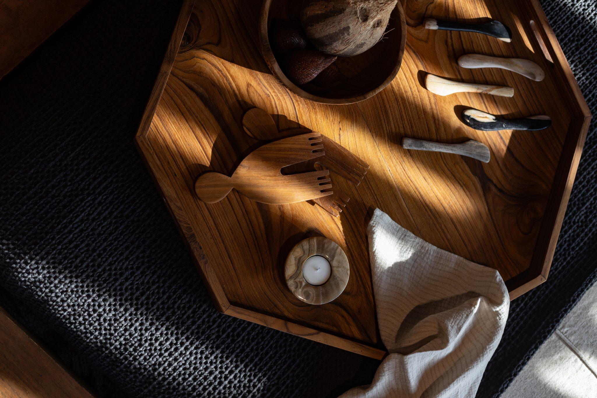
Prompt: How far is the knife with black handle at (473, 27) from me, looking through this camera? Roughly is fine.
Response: around 0.75 m

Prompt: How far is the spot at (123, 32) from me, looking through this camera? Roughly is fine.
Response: around 0.77 m

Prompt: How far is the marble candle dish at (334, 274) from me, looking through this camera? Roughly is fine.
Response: around 0.69 m

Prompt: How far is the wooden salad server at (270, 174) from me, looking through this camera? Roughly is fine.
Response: around 0.68 m

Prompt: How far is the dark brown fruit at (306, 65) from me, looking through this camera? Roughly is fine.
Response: around 0.64 m

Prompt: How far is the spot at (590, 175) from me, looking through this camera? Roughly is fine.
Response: around 0.89 m

